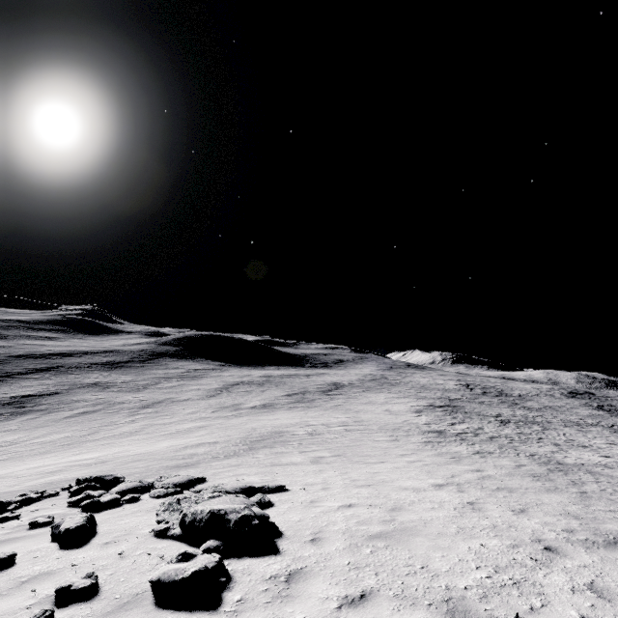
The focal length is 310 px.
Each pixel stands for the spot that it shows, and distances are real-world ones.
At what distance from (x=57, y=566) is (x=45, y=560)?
19.9 inches

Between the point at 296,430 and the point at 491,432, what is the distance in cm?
1656

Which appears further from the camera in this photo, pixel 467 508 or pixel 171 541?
pixel 467 508

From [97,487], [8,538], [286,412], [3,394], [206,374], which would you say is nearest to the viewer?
[8,538]

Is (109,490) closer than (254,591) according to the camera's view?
No

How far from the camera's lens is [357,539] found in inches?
229

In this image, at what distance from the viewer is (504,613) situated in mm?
3701

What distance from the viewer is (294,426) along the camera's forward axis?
27.1 m

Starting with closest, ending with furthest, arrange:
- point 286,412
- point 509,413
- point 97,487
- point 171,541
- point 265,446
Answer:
point 171,541, point 97,487, point 265,446, point 286,412, point 509,413

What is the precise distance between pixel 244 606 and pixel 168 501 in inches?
196

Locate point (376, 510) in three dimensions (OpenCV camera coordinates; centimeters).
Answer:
(164, 492, 755)

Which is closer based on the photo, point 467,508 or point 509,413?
point 467,508

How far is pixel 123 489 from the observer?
33.4 ft

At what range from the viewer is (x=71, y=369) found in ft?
222

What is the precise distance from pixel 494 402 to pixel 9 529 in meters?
56.8

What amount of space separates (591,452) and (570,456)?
3.89 metres

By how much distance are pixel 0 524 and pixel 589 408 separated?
68836mm

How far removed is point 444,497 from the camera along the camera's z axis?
28.5ft

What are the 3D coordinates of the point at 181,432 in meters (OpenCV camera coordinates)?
(-11.11, 10.70, 26.84)

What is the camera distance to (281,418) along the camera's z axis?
3122 centimetres

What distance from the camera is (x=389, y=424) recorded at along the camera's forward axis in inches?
1103

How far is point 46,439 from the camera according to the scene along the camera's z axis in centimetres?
2858

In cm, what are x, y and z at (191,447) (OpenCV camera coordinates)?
(-767, 906, 2020)
